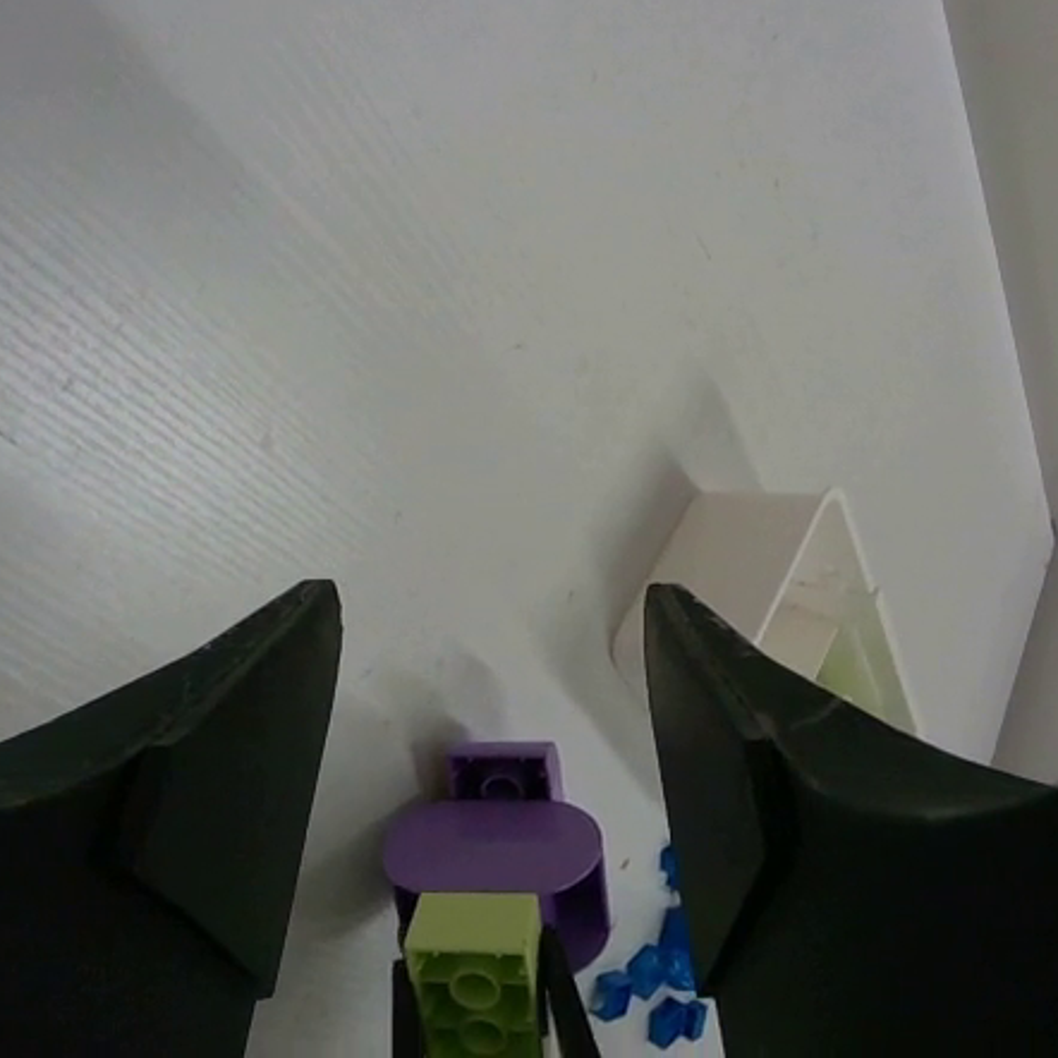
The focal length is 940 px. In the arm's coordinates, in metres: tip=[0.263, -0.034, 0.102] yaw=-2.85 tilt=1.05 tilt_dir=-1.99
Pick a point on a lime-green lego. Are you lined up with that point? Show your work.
Lime-green lego: at (470, 949)
Where the gripper would land if lowered vertically: (183, 520)
Gap right in the picture ≈ 0.035 m
Gap up in the picture ≈ -0.103 m
Picture right, in the arm's axes = (cos(yaw), sin(yaw)) = (cos(-2.85), sin(-2.85)) = (-0.958, -0.287)
Picture up, in the arm's axes = (-sin(yaw), cos(yaw)) = (0.287, -0.958)
Move = gap right × picture right + gap up × picture up = 0.035 × (-0.958, -0.287) + (-0.103) × (0.287, -0.958) = (-0.063, 0.089) m
New position = tip + move = (0.263, -0.034) + (-0.063, 0.089) = (0.200, 0.055) m
Distance to move = √((-0.063)² + 0.089²) = 0.109 m
Lined up (within 0.02 m)? 0.109 ≥ 0.02, so no
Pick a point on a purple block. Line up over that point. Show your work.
Purple block: at (475, 848)
Where the gripper would land if lowered vertically: (183, 520)
Gap right in the picture ≈ 0.062 m
Gap up in the picture ≈ -0.099 m
Picture right, in the arm's axes = (cos(yaw), sin(yaw)) = (cos(-2.85), sin(-2.85)) = (-0.958, -0.287)
Picture up, in the arm's axes = (-sin(yaw), cos(yaw)) = (0.287, -0.958)
Move = gap right × picture right + gap up × picture up = 0.062 × (-0.958, -0.287) + (-0.099) × (0.287, -0.958) = (-0.088, 0.077) m
New position = tip + move = (0.263, -0.034) + (-0.088, 0.077) = (0.175, 0.043) m
Distance to move = √((-0.088)² + 0.077²) = 0.117 m
Lined up before moving (within 0.02 m)? 0.117 ≥ 0.02, so no
